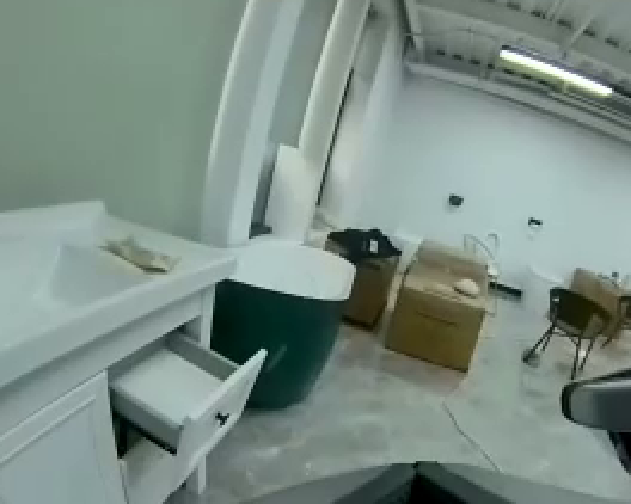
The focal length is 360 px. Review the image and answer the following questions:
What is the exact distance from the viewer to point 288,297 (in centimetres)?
111.9

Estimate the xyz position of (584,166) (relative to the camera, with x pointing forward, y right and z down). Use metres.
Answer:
(3.782, 3.384, -1.205)

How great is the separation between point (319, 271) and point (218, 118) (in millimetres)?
953

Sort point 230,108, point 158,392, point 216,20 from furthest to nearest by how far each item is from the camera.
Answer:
1. point 230,108
2. point 216,20
3. point 158,392

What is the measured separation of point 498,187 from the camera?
4.251 meters

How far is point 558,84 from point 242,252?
424.1cm

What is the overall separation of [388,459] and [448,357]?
1022mm

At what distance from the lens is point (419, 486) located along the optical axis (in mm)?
87

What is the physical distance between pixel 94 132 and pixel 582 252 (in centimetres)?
505.5

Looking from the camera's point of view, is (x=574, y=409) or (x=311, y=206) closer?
(x=574, y=409)

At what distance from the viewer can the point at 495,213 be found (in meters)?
4.306

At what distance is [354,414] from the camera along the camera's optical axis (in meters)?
1.568

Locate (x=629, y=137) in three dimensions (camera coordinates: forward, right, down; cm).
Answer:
(338.6, 384.8, -158.3)

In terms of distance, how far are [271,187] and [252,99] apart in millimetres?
1132

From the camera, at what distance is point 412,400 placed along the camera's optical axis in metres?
1.750

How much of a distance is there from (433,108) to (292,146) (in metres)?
2.633

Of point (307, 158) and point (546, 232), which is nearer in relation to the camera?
point (307, 158)

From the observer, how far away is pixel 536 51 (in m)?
3.008

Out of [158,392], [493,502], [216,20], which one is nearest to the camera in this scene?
[493,502]

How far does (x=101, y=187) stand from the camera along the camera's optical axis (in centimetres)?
124.6

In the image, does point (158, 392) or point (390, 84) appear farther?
point (390, 84)

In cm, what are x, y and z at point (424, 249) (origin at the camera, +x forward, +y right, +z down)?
(270.6, 83.4, -2.5)

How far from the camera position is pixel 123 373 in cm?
76.4
